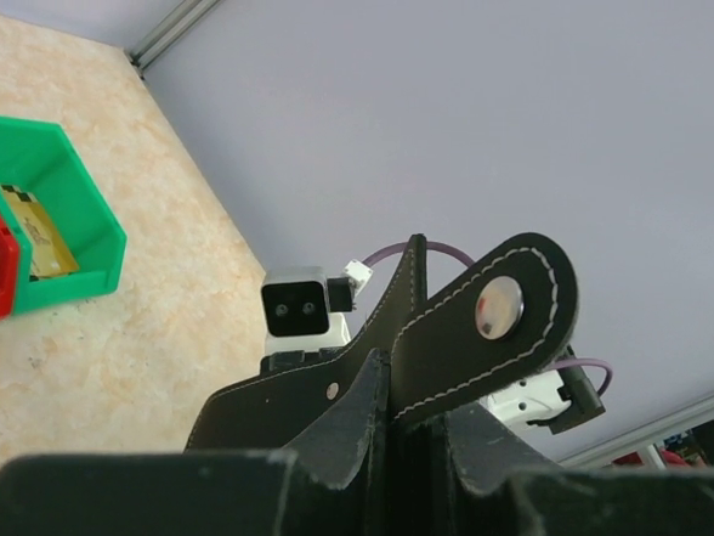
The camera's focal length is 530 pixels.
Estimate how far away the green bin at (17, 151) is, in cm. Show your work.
Physical span: about 18.2 cm
Opposite edges: (10, 118), (78, 298)
Apparent span = sqrt((78 - 10)^2 + (298 - 118)^2) = 192 px
Depth = focal length * physical span / apparent span = 530 * 18.2 / 192 = 50.2 cm
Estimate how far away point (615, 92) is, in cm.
79.5
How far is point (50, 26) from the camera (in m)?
0.746
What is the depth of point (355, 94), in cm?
88.4
